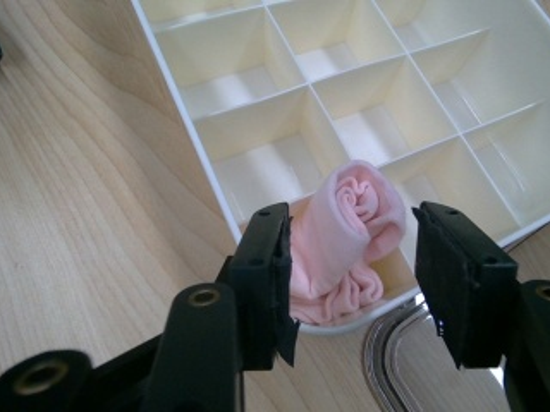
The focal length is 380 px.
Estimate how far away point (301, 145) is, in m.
0.24
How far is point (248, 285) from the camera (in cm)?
7.1
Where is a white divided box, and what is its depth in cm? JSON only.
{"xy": [339, 78], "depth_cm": 20.6}
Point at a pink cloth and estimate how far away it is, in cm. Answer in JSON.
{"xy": [346, 232], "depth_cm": 15.1}
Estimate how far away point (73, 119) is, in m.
0.22
